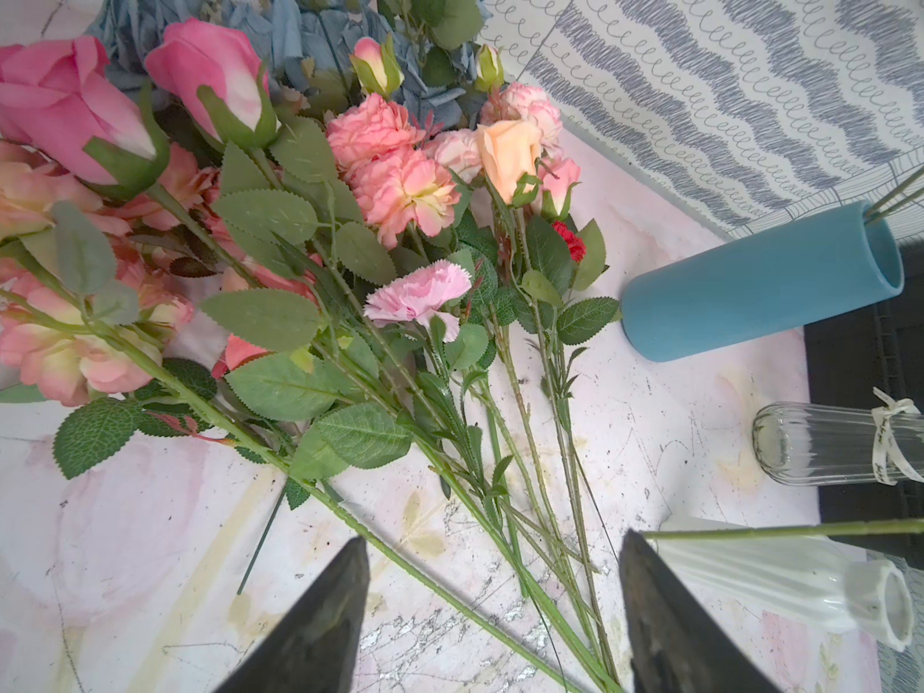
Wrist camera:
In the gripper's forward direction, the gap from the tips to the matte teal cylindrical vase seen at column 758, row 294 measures 24 centimeters.
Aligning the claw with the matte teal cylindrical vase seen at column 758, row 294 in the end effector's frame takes 22 centimeters right and 3 centimeters down.
